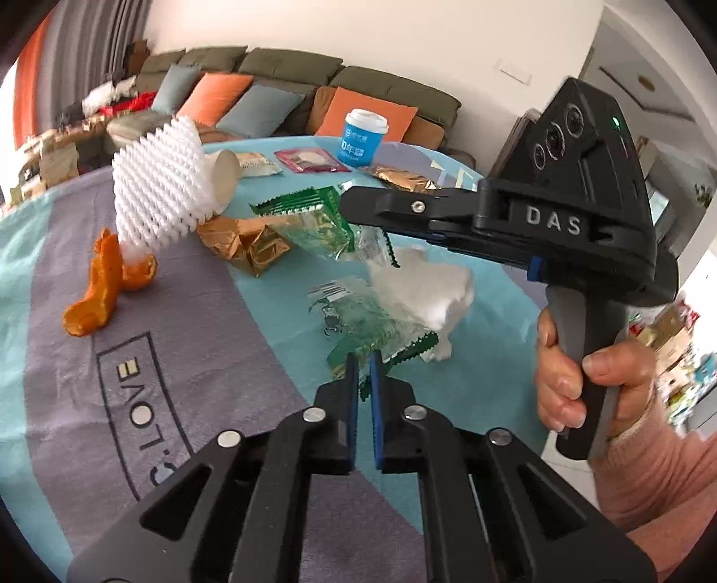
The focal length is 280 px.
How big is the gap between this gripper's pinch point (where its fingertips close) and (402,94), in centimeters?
141.2

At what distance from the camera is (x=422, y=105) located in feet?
3.631

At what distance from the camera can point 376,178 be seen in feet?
1.311

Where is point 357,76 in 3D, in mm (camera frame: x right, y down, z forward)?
(-37, -1130, 1142)

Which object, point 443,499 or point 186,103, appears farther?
point 186,103

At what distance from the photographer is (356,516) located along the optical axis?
0.106 metres

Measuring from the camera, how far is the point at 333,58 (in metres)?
1.138

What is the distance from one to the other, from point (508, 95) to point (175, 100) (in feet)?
6.744

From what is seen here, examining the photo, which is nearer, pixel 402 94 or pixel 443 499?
pixel 443 499

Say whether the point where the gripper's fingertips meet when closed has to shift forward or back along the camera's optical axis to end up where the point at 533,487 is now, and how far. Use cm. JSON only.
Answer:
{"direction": "back", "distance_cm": 8.7}

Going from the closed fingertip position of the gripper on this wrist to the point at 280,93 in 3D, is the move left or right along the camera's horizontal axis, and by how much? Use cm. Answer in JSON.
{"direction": "left", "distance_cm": 44.7}

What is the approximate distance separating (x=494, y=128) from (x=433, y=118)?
37.6 centimetres

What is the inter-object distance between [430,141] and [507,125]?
1.636 ft

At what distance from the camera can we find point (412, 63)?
110.4cm

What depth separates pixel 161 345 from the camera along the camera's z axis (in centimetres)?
12.7

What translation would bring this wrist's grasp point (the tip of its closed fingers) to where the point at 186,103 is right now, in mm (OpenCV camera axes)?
(-1124, -1212, 1034)

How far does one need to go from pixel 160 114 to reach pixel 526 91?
7.347ft

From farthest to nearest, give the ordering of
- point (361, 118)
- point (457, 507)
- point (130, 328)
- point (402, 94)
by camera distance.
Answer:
point (402, 94), point (361, 118), point (130, 328), point (457, 507)

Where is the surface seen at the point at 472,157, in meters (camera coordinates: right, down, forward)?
(0.589, -0.723, 1.299)

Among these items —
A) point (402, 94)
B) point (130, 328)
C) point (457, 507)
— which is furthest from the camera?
point (402, 94)

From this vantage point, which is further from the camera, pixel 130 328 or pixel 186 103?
pixel 186 103

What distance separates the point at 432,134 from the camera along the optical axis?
1125 mm

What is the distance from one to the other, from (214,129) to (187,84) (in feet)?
2.132

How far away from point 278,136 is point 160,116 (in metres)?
0.926

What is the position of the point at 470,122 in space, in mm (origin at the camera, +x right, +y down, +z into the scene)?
(574, -903, 1209)

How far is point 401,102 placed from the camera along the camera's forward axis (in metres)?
1.119

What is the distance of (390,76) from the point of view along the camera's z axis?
1105 mm
